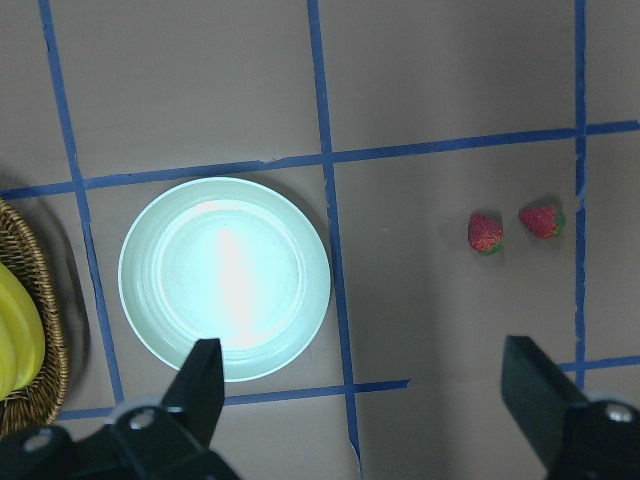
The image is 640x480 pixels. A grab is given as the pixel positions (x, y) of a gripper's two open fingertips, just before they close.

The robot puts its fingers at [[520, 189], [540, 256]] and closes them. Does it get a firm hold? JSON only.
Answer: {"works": true}

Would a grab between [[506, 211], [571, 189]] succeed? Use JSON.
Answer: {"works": false, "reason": "slips"}

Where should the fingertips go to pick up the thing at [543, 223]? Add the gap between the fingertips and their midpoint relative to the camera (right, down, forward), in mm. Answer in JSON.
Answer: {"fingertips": [[534, 196], [546, 242]], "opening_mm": 48, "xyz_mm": [203, -18, 446]}

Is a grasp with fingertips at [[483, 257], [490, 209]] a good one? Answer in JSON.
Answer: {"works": true}

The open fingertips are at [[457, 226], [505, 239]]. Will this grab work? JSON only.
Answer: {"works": true}

